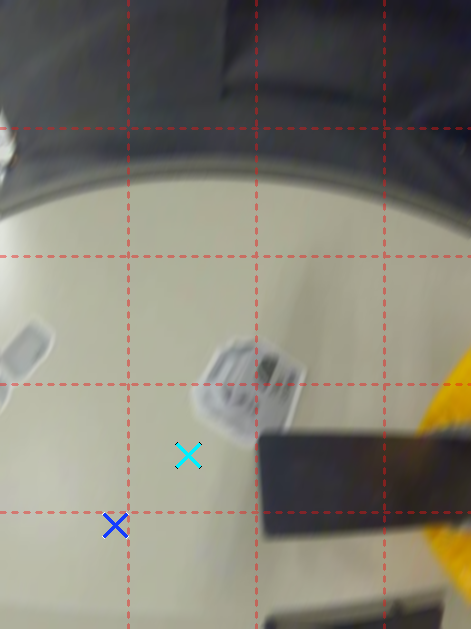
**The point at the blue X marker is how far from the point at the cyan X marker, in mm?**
45 millimeters

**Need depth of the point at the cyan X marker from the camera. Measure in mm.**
147 millimeters

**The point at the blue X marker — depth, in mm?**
134 millimeters

